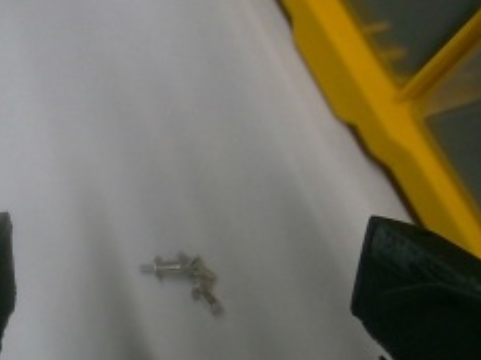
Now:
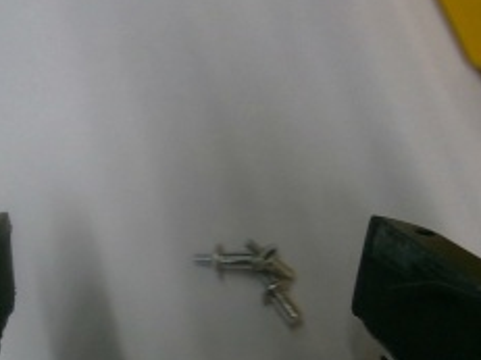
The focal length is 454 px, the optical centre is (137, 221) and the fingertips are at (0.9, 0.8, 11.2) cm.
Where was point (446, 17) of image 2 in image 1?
[318, 84]
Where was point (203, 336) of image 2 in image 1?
[148, 327]
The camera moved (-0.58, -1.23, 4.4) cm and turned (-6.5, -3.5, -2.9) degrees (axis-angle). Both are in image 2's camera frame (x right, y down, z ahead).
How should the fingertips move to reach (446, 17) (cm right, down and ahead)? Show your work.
In image 1: (318, 84)
Lens distortion: small
With the camera's turn undone = (318, 84) rotated by (6.5, 3.5, 2.9) degrees = (368, 32)
Disparity in x = 368 - 446 = -78 px
Pixels from centre = 368 - 137 = 231 px
Depth = (focal length * move right - pixels from centre * move ahead) / disparity = (454 * (-0.58) - 231 * 4.4) / (-78) = (-263.32 - 1016.4) / (-78) = -1279.72 / (-78) = 16.4 cm
Right of the camera: about 11.3 cm
Down from the camera: about -7.5 cm
From the fingertips = (right, down, depth) - fingertips = (11.3, -7.5, 16.4) - (0.9, 0.8, 11.2) = (10.4, -8.3, 5.2) cm
Would closing now pinch that exact spot? no
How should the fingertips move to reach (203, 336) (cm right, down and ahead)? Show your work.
In image 1: (148, 327)
Lens distortion: small
With the camera's turn undone = (148, 327) rotated by (6.5, 3.5, 2.9) degrees = (171, 275)
Disparity in y = 275 - 336 = -61 px
Pixels from centre = 275 - 221 = 54 px
Depth = (focal length * move down - pixels from centre * move ahead) / disparity = (454 * (-1.23) - 54 * 4.4) / (-61) = (-558.42 - 237.6) / (-61) = -796.02 / (-61) = 13.0 cm
Right of the camera = (x - centre x) * depth / focal length = (203 - 137) * 13.0 / 454 = 1.9 cm
Down from the camera = (y - centre y) * depth / focal length = (336 - 221) * 13.0 / 454 = 3.3 cm
From the fingertips = (right, down, depth) - fingertips = (1.9, 3.3, 13.0) - (0.9, 0.8, 11.2) = (1.0, 2.5, 1.8) cm
Would closing now pinch that exact spot? no
